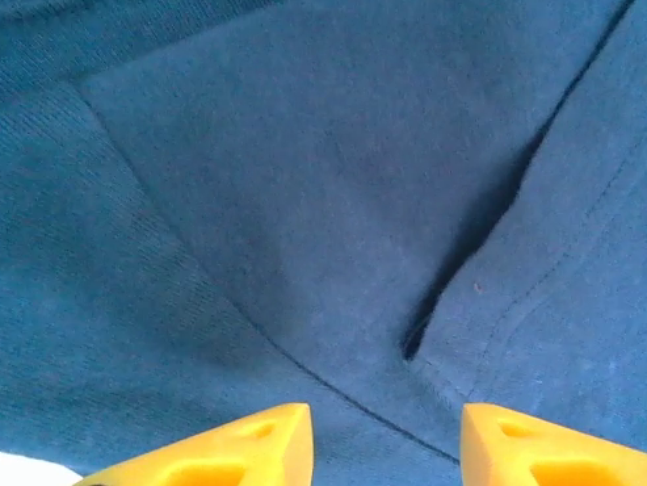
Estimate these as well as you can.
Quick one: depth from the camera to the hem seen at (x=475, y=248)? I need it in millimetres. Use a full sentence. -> The scene depth at the hem seen at (x=475, y=248) is 124 millimetres.
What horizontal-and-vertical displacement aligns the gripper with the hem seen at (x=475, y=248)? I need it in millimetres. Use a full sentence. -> Along its own axes, the gripper should go toward the hem seen at (x=475, y=248) by 22 millimetres to the right and 15 millimetres up.
